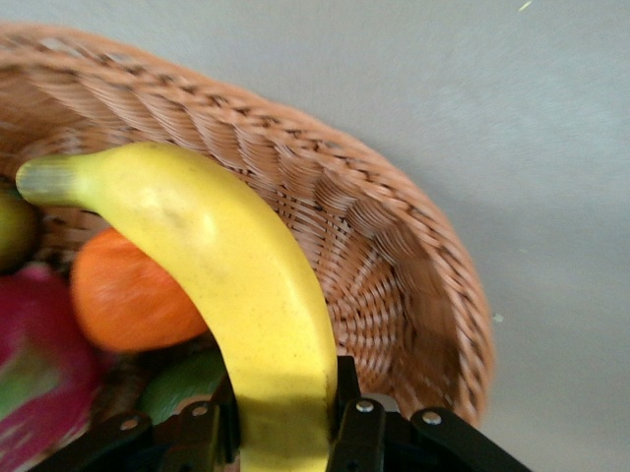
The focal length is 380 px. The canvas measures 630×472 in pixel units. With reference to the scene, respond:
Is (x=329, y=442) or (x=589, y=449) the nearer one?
(x=329, y=442)

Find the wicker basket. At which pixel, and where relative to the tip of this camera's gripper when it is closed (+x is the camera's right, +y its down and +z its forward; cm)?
[394,295], offset (5.7, -2.5, 6.5)

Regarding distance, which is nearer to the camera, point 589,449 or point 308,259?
point 308,259

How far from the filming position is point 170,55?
0.715ft

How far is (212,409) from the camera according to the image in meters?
0.117

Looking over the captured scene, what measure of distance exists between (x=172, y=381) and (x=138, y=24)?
0.201 meters

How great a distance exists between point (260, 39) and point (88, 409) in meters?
0.217

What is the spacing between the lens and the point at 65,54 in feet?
0.524

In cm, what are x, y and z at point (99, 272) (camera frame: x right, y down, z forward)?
(-10.0, 1.6, 17.4)

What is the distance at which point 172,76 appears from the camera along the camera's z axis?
15.8 centimetres

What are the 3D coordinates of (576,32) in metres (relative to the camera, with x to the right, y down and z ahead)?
(0.137, -0.108, 0.199)

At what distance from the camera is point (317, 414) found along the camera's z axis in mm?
124

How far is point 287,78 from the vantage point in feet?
0.707

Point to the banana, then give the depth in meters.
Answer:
(225,285), 0.118 meters

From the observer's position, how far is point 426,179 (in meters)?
0.222

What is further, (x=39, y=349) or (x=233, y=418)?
(x=39, y=349)

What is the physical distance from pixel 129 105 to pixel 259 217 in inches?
4.40

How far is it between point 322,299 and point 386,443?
49 millimetres

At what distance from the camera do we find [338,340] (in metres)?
0.235

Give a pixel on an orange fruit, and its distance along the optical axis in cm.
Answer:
(128, 295), 17.6 cm
